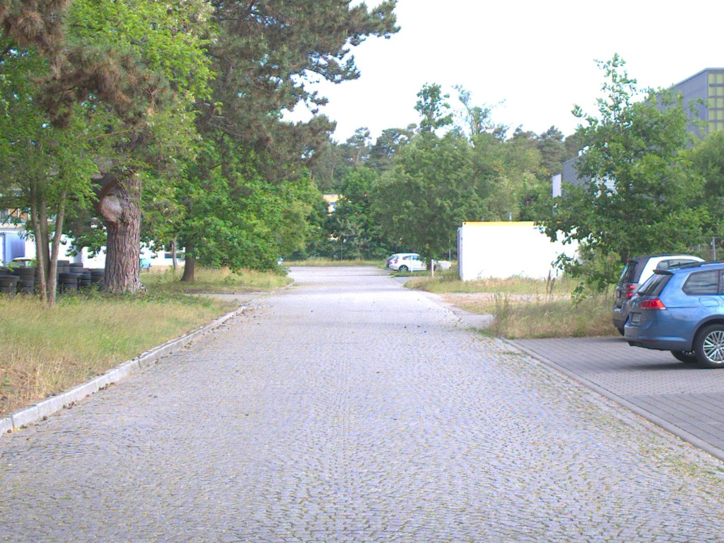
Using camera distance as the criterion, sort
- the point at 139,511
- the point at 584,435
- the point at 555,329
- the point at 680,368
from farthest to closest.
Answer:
the point at 555,329, the point at 680,368, the point at 584,435, the point at 139,511

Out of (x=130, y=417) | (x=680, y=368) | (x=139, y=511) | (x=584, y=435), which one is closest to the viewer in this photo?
(x=139, y=511)

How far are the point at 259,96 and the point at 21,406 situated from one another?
24.4m

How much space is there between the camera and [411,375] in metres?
22.7

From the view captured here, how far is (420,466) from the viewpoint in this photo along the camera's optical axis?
13024 mm

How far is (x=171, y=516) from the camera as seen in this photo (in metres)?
10.6

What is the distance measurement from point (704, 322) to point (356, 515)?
586 inches

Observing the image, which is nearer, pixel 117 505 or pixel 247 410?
pixel 117 505

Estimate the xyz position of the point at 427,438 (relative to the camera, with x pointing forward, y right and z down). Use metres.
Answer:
(15.02, 0.55, 1.40)

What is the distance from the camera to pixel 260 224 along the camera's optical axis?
7643 cm

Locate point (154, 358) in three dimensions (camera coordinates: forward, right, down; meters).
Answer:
(26.60, -3.12, 1.29)

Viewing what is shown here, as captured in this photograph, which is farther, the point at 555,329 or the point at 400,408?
the point at 555,329

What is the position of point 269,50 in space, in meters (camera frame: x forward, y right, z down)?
(38.45, -2.01, -4.75)

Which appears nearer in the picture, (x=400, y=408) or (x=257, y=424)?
(x=257, y=424)

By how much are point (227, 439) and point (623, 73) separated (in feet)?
74.4

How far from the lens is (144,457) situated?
1383 centimetres

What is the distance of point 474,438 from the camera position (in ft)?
49.1

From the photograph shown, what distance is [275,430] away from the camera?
15.9 m

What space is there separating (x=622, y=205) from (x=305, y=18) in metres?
8.52

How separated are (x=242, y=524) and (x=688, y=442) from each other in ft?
22.2

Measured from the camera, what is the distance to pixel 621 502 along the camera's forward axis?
37.2 feet

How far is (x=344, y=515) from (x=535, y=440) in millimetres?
4957

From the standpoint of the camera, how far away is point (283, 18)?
1582 inches
